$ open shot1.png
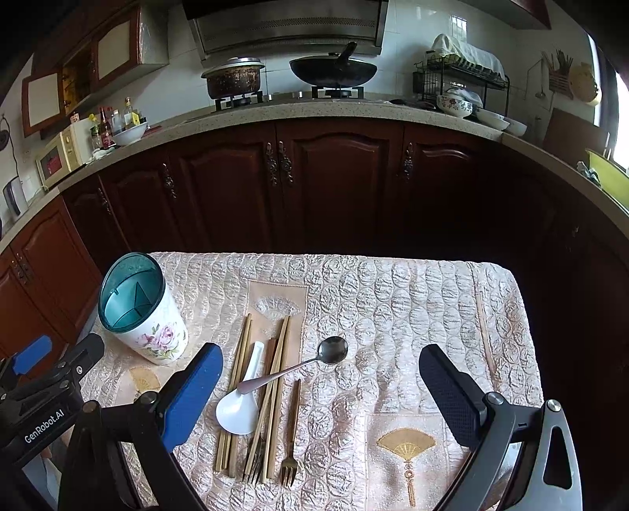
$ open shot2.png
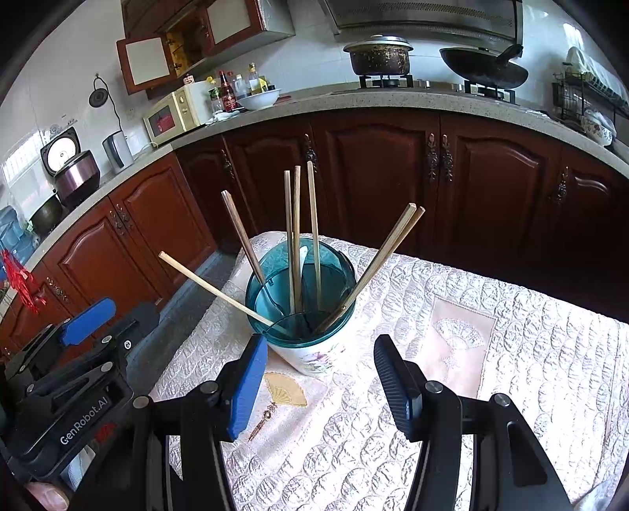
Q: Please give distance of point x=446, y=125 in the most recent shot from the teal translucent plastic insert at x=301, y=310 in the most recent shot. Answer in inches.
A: 25 in
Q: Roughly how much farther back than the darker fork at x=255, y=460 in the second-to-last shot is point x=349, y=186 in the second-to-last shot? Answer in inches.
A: 22 in
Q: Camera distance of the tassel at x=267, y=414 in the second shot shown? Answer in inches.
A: 11 in
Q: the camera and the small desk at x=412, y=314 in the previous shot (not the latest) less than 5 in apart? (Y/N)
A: N
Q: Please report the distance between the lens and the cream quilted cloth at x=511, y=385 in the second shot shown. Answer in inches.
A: 9 in
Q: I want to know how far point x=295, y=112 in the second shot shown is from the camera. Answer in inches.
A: 25 in
